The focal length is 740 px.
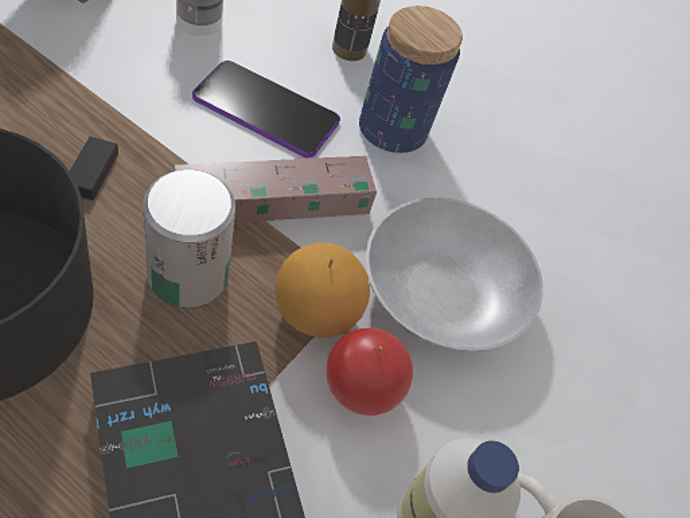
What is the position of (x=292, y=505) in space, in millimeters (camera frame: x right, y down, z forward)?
(-39, 181, 552)

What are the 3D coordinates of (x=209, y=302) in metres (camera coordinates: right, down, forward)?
(-0.122, 0.039, 0.662)

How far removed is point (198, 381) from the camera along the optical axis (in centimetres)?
59.2

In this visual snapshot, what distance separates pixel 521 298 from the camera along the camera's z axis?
0.708 meters

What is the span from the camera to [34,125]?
2.439 feet

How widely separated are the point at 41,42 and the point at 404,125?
0.419 m

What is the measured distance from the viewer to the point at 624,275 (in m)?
0.778

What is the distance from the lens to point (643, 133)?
90.5 cm

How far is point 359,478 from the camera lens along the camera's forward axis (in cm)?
60.8

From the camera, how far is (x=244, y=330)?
0.659 m

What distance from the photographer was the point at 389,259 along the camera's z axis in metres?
0.719

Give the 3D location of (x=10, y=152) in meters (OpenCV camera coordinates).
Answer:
(-0.281, -0.089, 0.607)

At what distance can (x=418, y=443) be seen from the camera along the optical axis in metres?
0.634
